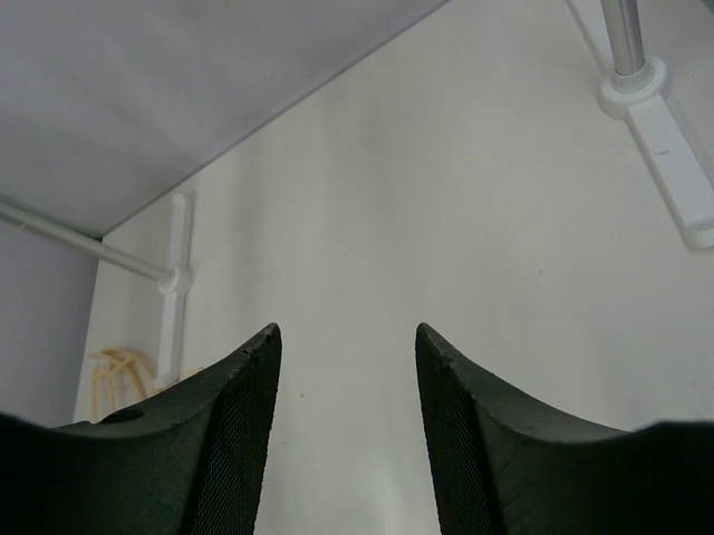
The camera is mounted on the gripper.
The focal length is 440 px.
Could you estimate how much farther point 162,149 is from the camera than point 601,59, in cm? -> 39.2 cm
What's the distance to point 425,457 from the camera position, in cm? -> 43.3 cm
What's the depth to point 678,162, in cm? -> 38.1 cm
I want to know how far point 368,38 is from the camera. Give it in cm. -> 70.1 cm
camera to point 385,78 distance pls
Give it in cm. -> 66.5 cm
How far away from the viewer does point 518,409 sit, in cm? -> 7.9 cm
